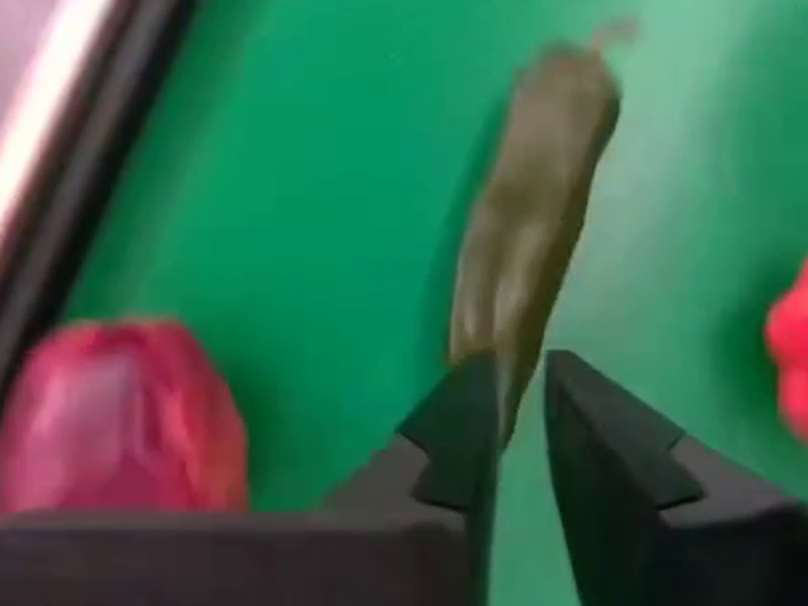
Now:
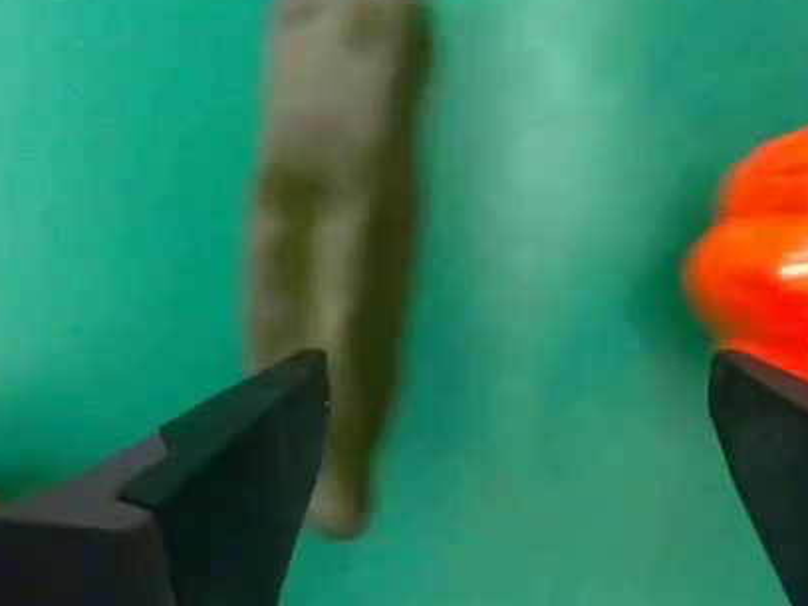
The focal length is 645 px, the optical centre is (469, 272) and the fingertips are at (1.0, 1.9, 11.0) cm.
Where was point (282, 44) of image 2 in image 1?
[523, 104]
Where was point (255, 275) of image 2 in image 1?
[470, 249]
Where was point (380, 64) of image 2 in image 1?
[583, 131]
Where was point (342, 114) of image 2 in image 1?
[553, 158]
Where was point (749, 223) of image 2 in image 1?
out of view
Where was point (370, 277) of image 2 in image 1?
[542, 277]
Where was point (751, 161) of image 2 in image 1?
out of view
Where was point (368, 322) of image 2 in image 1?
[533, 310]
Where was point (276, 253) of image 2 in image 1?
[489, 242]
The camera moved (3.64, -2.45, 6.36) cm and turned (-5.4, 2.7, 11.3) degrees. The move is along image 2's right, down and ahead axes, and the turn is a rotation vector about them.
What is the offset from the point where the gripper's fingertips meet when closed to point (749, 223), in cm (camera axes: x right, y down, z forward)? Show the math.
Match in image 1: out of view, so can't triangulate
Estimated depth ≈ 13.5 cm
Right of the camera = (x - centre x) * depth / focal length = (749 - 469) * 13.5 / 645 = 5.9 cm
Down from the camera = (y - centre y) * depth / focal length = (223 - 272) * 13.5 / 645 = -1.0 cm
Offset = (right, down, depth) - fingertips = (5.9, -1.0, 13.5) - (1.0, 1.9, 11.0) = (4.9, -2.9, 2.5) cm
Is that point where the fingertips would close? no
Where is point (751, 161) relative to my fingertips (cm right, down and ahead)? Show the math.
Match in image 1: out of view, so can't triangulate
Estimated depth ≈ 14.3 cm
Right of the camera = (x - centre x) * depth / focal length = (751 - 469) * 14.3 / 645 = 6.3 cm
Down from the camera = (y - centre y) * depth / focal length = (161 - 272) * 14.3 / 645 = -2.5 cm
Offset = (right, down, depth) - fingertips = (6.3, -2.5, 14.3) - (1.0, 1.9, 11.0) = (5.3, -4.4, 3.3) cm
Is that point where the fingertips would close? no
